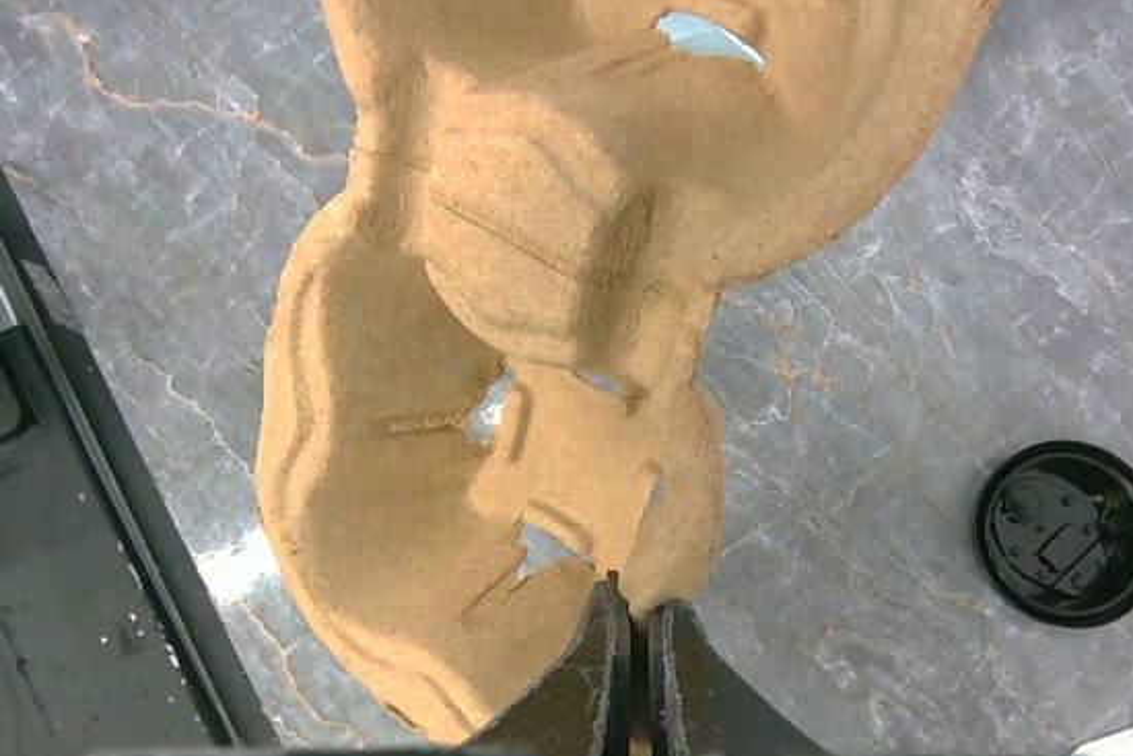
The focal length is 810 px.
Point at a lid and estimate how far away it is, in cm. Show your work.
Location: (1068, 526)
Edges: (1069, 441), (1069, 625)
Apparent size = 625 - 441 = 184 px
Real size: about 8.8 cm
Distance from the camera = focal length * real size / apparent size = 810 * 8.8 / 184 = 38.7 cm
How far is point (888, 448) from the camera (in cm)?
40.5
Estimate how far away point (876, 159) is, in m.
0.089
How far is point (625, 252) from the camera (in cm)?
11.5
